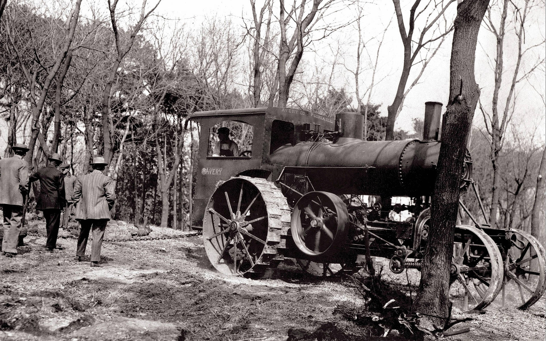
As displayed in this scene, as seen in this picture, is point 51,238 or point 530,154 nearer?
point 51,238

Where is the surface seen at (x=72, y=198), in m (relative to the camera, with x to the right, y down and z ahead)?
(-3.27, 0.46, 8.02)

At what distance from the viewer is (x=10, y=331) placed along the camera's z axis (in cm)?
452

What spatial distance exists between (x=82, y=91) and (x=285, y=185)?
14.4 m

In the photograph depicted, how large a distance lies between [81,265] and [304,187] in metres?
3.87

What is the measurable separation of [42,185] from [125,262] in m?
2.21

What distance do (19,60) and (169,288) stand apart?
8.92 metres

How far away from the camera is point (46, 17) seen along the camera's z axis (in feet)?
54.9

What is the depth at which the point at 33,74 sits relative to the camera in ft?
52.9

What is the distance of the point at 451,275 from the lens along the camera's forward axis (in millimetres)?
6465

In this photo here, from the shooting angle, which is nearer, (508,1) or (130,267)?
(130,267)

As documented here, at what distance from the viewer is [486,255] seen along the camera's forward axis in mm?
7336

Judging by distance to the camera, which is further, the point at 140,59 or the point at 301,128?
the point at 140,59

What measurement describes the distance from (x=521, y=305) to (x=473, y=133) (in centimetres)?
2982

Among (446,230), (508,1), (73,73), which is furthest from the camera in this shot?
(73,73)

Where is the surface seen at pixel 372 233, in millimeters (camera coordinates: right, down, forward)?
(1448, 918, 7148)

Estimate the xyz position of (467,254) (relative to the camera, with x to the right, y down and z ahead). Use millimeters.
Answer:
(2966, 1284, 7496)

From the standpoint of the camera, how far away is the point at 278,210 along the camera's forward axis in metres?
7.74

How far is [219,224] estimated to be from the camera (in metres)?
8.91

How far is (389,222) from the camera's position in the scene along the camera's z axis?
7.30 metres

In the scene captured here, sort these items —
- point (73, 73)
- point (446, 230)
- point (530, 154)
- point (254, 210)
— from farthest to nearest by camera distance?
1. point (530, 154)
2. point (73, 73)
3. point (254, 210)
4. point (446, 230)

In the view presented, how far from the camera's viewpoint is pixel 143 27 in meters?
13.4

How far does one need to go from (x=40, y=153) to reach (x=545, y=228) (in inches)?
785
